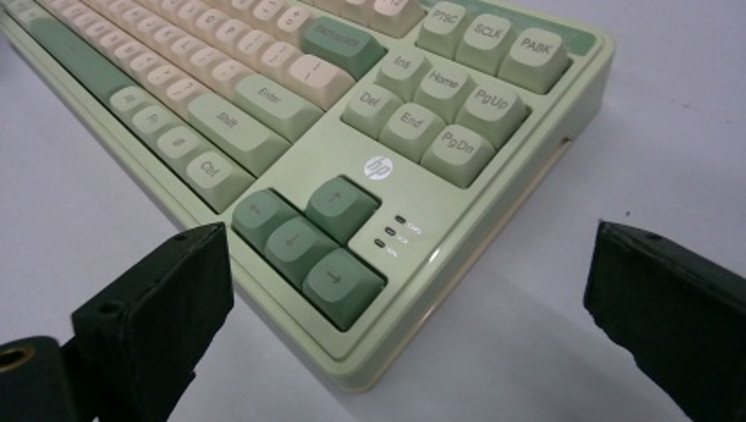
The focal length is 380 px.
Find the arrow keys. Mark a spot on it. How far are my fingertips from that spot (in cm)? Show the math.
Where the fingertips would meet: pixel (402, 233), depth ≈ 11.2 cm
Arrow keys: pixel (303, 234), depth ≈ 11.8 cm
Ahead = object depth - fingertip depth = 11.8 - 11.2 = 0.6 cm
Right of the fingertips ≈ -3.0 cm
Down from the fingertips ≈ 0.1 cm
Distance = √(ahead² + right² + down²) = √(0.6² + (-3.0)² + 0.1²) = 3.1 cm
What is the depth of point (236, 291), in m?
0.141
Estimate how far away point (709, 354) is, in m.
0.061
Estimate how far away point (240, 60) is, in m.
0.176
